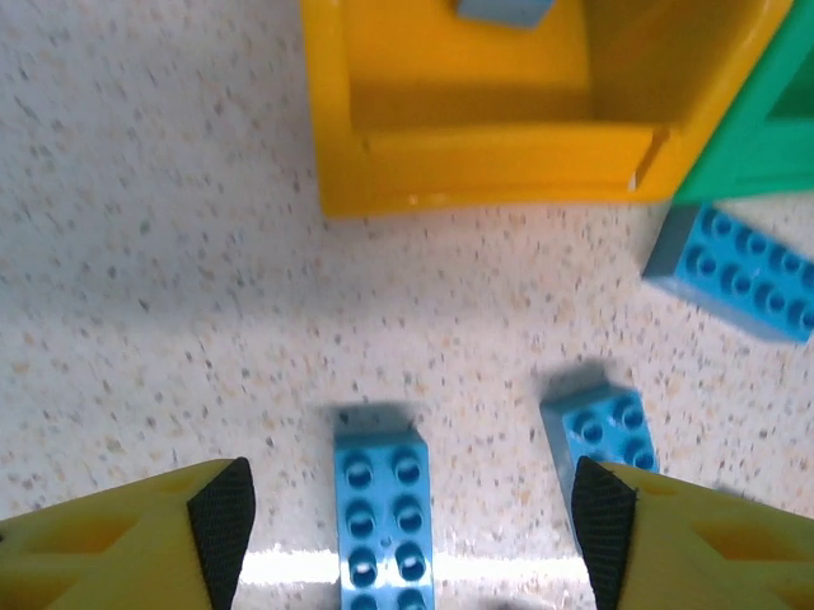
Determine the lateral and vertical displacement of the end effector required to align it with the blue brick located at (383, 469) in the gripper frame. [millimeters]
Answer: 10 mm left, 51 mm down
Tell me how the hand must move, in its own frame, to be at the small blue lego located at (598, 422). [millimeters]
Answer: 64 mm right, 42 mm down, 68 mm forward
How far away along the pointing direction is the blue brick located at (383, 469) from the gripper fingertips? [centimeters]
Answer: 5.4 cm
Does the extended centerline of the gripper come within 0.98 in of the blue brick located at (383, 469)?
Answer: no
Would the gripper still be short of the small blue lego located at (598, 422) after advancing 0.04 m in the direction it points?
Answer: yes
